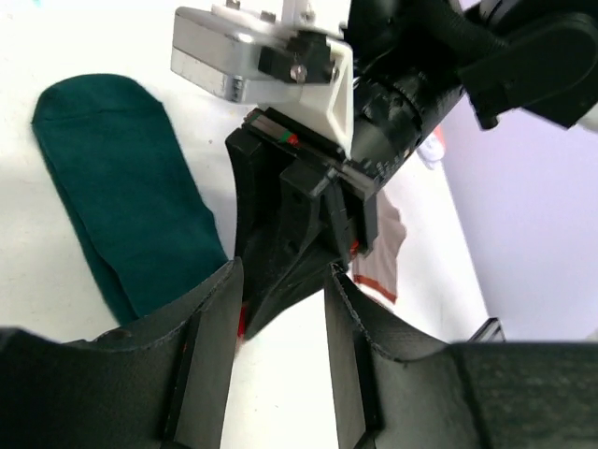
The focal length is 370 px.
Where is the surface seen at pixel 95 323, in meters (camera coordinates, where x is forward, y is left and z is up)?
(0.189, 0.105, -0.050)

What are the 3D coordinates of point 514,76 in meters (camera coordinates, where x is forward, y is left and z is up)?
(0.168, -0.101, 0.070)

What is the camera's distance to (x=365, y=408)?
0.06m

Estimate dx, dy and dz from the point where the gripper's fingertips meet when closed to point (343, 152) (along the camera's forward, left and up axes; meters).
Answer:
(0.012, -0.026, 0.051)

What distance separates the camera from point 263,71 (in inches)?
4.68

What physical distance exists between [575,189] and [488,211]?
0.15 meters

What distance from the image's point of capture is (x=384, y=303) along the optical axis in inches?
15.81

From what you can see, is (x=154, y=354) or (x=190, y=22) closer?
(x=154, y=354)

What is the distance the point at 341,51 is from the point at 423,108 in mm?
89

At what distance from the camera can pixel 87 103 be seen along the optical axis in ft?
0.70

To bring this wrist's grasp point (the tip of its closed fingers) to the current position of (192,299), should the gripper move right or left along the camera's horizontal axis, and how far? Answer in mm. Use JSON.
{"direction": "left", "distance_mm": 23}

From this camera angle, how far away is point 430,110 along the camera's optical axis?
0.20 meters

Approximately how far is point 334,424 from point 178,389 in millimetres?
273

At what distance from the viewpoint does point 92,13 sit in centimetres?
23.5

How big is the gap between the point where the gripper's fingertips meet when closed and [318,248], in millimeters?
68

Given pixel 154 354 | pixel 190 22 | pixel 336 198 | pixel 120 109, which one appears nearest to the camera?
pixel 154 354

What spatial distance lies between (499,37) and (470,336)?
1.806ft

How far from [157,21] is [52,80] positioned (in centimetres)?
10.7

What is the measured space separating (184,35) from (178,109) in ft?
0.49

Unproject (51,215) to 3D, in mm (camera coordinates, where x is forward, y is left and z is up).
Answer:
(186, 127, 6)

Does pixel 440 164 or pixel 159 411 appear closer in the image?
pixel 159 411

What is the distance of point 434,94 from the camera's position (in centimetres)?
20.4

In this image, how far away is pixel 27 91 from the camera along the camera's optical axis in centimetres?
19.3

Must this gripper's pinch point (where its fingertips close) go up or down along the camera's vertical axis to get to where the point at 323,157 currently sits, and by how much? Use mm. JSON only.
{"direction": "up", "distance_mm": 49}

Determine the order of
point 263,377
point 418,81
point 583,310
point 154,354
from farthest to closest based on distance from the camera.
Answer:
point 583,310 > point 263,377 > point 418,81 > point 154,354

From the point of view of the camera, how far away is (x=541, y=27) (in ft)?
0.51

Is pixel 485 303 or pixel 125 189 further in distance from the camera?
pixel 485 303
